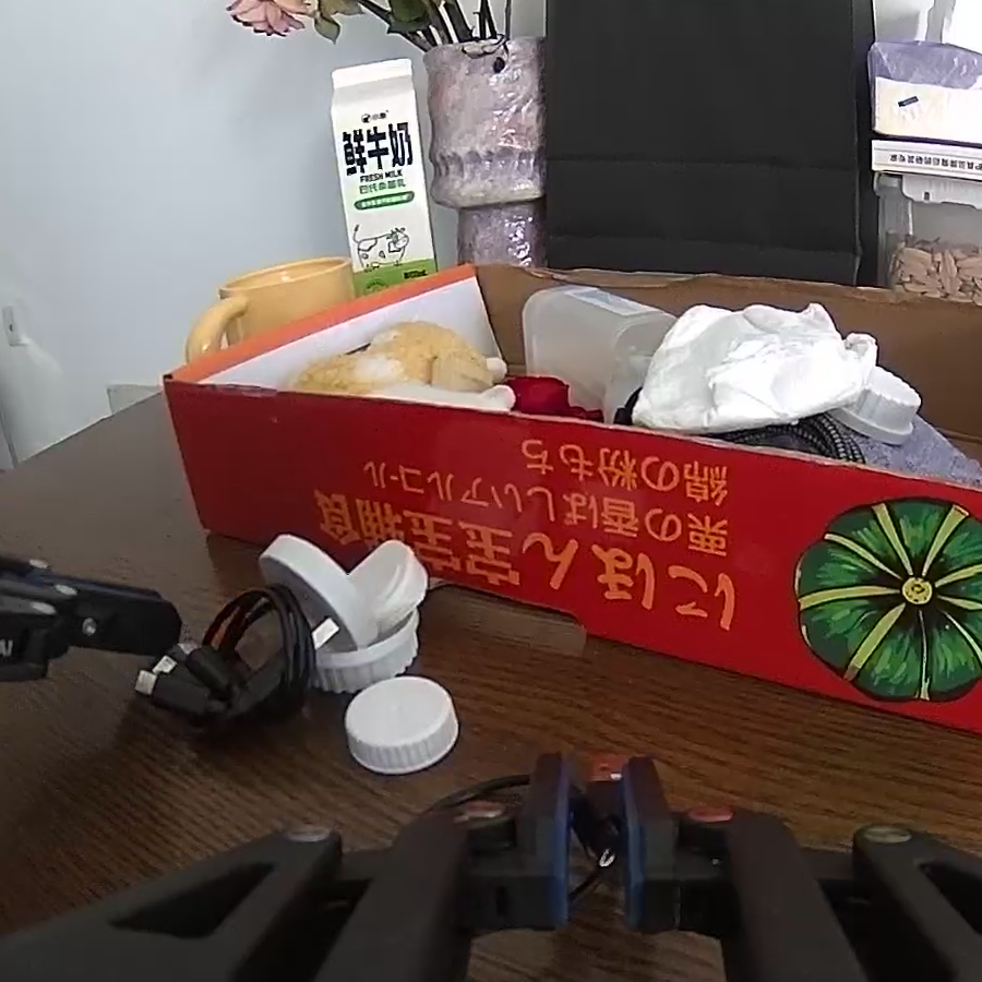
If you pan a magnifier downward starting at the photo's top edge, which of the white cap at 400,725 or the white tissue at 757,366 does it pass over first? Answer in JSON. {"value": "the white tissue"}
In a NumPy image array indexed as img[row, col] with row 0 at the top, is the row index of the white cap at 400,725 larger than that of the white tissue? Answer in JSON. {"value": "yes"}
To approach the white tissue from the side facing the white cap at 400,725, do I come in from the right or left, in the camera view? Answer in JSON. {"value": "left"}
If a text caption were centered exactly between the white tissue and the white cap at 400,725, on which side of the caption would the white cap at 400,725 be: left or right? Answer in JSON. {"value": "left"}
